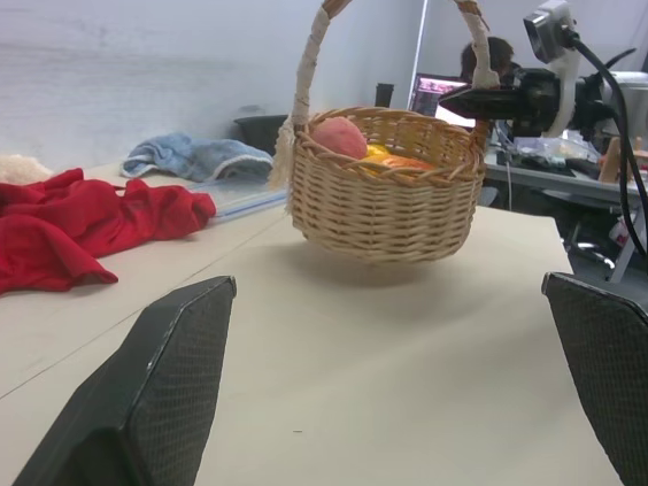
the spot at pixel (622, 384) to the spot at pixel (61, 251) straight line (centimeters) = 46.2
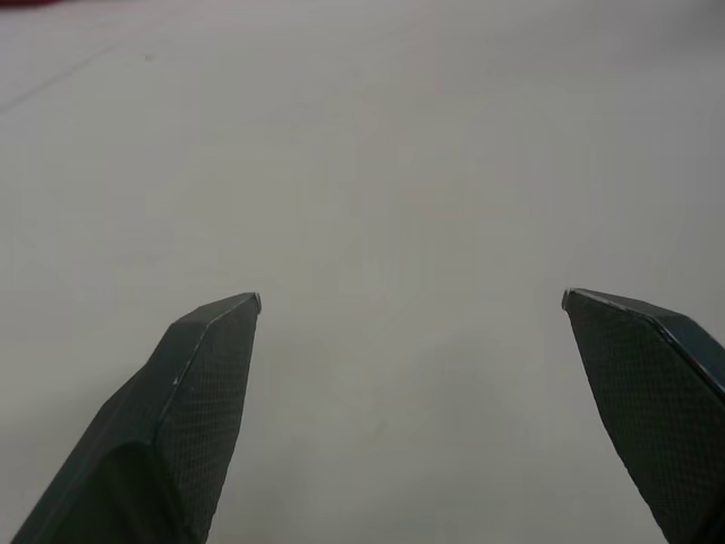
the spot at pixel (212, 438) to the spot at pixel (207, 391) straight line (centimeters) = 0.8
